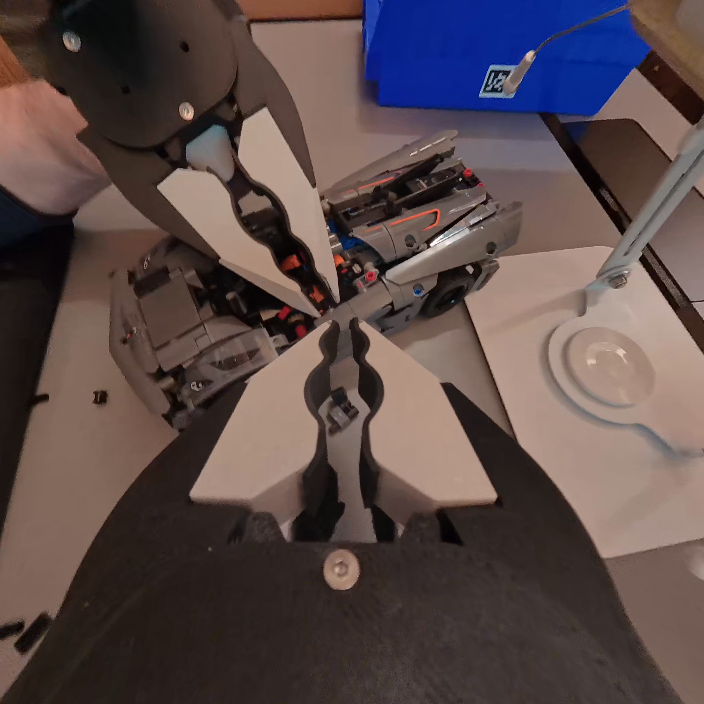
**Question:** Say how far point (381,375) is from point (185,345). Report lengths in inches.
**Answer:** 5.4

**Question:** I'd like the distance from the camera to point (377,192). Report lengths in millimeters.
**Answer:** 208

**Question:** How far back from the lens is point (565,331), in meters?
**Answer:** 0.247

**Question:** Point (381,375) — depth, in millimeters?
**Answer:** 98

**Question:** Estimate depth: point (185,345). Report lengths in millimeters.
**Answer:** 183

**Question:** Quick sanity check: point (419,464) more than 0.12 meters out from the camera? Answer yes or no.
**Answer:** No

